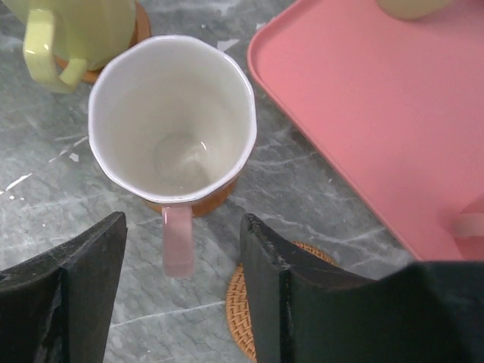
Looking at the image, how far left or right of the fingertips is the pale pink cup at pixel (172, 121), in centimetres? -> 1.1 cm left to line up with the pale pink cup at pixel (172, 121).
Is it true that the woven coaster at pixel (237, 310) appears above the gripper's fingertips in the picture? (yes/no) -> No.
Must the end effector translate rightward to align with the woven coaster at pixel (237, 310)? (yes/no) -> yes
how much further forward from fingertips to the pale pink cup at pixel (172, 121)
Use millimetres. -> Close to 95 mm.
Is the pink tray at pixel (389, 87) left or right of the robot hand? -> Looks like right.
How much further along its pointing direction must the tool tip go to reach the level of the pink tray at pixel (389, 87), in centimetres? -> 16.4 cm or so.
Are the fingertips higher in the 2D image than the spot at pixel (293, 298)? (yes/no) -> Yes.
